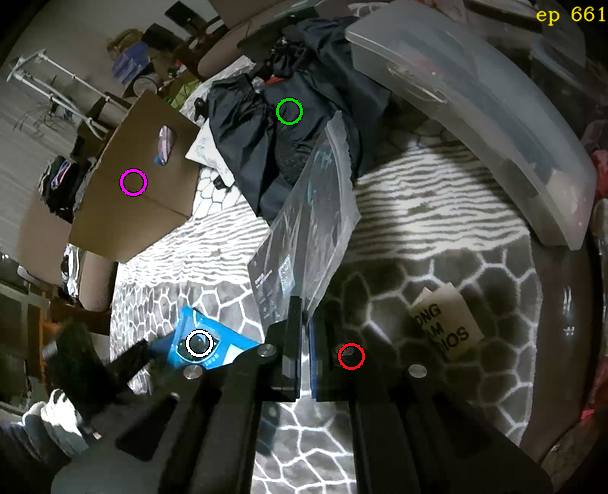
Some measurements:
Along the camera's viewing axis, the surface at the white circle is 8 inches out.
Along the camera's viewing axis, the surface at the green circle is 8 inches out.
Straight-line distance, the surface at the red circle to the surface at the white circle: 7 inches.
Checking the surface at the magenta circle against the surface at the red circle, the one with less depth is the surface at the red circle.
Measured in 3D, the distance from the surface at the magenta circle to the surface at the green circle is 8 inches.
